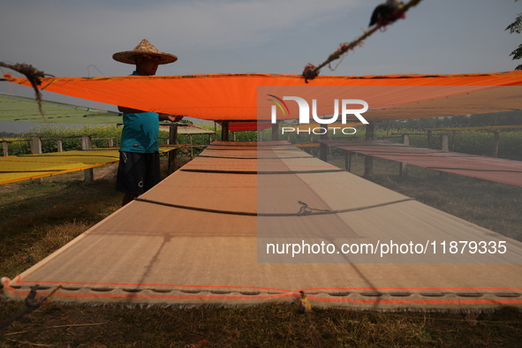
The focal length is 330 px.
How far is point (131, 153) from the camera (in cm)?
225.7
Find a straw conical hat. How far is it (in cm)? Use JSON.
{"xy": [143, 51], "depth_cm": 215.4}
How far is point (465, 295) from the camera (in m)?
0.98
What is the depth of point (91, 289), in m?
0.98
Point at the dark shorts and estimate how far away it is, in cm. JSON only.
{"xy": [138, 172], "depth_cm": 228.7}
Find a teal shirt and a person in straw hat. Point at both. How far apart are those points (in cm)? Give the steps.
Teal shirt: pixel (140, 132), depth ≈ 226.2 cm
Person in straw hat: pixel (140, 129), depth ≈ 225.9 cm
Difference in the image plane ≈ 1.8 cm
Depth difference = 226.2 − 225.9 = 0.3 cm
Total distance = √(difference in the image plane² + depth difference²) = √(1.8² + 0.3²) = 1.8 cm
